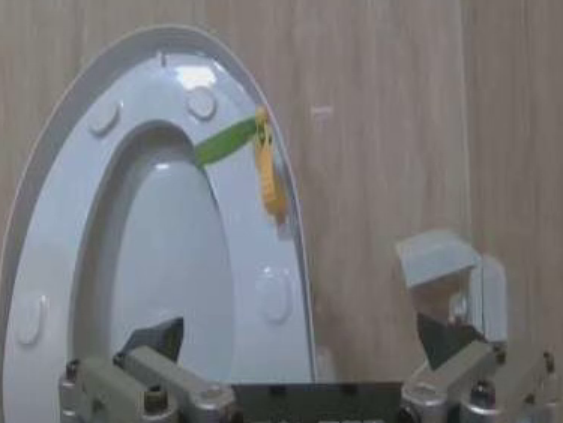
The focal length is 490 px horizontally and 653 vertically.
<question>What's the camera depth reading for the spot at (69, 201), in mm? Format: JSON</question>
<answer>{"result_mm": 625}</answer>
<question>Report the depth value at the spot at (47, 23). [mm] Format: JSON</question>
<answer>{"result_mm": 914}</answer>
<question>depth check: the spot at (126, 11) vs the spot at (542, 182), which is farther
Format: JSON</question>
<answer>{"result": "spot at (126, 11)"}</answer>
<question>Depth of the spot at (204, 219) from the viewer, in mm? Format: JSON</question>
<answer>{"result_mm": 638}</answer>
<question>Quick one: the spot at (218, 234) nearer the lens than the spot at (436, 75)? Format: JSON</question>
<answer>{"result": true}</answer>
